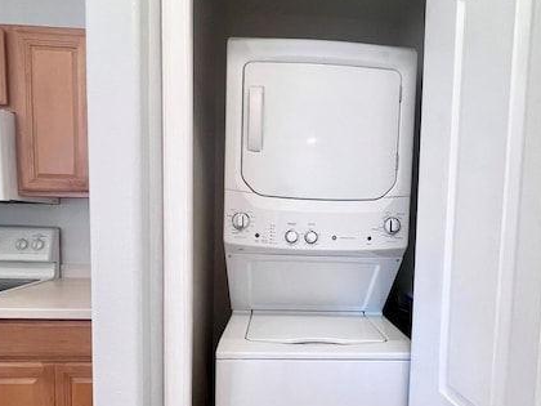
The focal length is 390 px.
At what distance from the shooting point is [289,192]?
1522 mm

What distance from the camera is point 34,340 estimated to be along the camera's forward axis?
168 cm

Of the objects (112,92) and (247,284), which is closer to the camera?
(112,92)

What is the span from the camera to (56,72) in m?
2.06

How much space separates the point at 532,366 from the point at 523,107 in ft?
1.60

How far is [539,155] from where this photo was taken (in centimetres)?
69

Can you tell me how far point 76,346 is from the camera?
66.1 inches

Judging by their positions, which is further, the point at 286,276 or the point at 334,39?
the point at 334,39

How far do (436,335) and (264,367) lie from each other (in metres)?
0.55

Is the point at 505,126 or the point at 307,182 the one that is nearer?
the point at 505,126

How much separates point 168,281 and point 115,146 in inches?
14.8

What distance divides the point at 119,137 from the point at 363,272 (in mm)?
1078

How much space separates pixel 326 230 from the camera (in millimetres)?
1505

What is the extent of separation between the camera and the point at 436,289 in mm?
1053

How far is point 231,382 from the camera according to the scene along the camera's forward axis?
4.07 feet

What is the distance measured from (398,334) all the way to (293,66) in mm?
1072

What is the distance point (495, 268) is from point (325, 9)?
1.82 m

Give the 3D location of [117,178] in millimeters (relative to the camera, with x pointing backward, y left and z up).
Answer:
(-926, 342, 51)

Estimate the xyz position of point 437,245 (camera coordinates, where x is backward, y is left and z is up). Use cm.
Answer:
(-106, -47, -12)

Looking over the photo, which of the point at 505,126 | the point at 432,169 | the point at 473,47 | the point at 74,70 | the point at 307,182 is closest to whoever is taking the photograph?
the point at 505,126

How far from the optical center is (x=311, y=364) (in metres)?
1.25

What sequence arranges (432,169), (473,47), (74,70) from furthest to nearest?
(74,70), (432,169), (473,47)

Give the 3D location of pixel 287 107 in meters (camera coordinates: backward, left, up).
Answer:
(-1.52, -0.07, 0.35)
